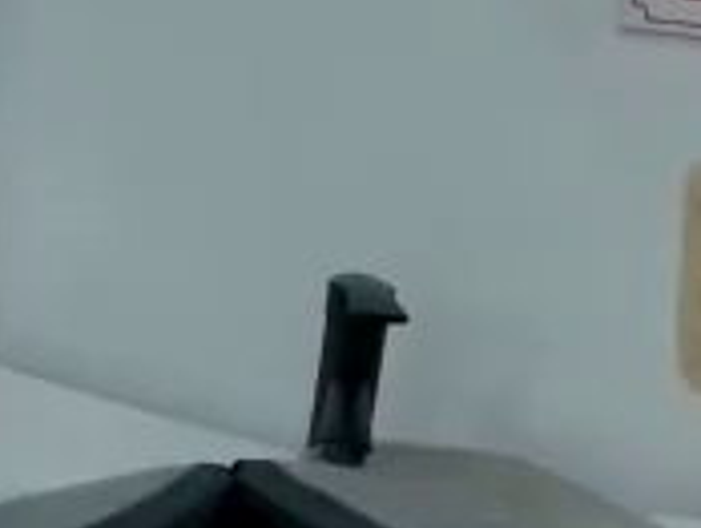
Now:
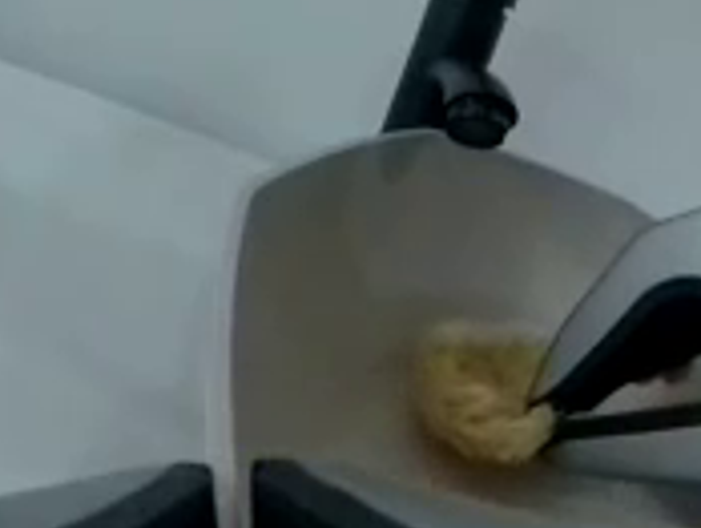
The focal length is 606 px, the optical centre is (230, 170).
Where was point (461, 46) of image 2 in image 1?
[344, 372]
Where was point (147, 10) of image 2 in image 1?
[131, 321]
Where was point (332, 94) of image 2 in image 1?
[287, 374]
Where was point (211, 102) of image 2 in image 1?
[194, 390]
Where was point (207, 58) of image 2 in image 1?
[184, 355]
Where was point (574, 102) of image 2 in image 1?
[487, 349]
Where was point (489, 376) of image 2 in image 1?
out of view
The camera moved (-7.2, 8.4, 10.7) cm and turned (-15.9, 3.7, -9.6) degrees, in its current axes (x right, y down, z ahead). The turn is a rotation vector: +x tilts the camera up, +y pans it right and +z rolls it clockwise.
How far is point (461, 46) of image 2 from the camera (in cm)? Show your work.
Match in image 1: (344, 372)
Lens distortion: too large to triangulate
Depth by eye ≈ 27.9 cm
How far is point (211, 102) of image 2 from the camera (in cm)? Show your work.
Match in image 1: (194, 390)
Lens distortion: too large to triangulate
Depth by eye ≈ 43.6 cm
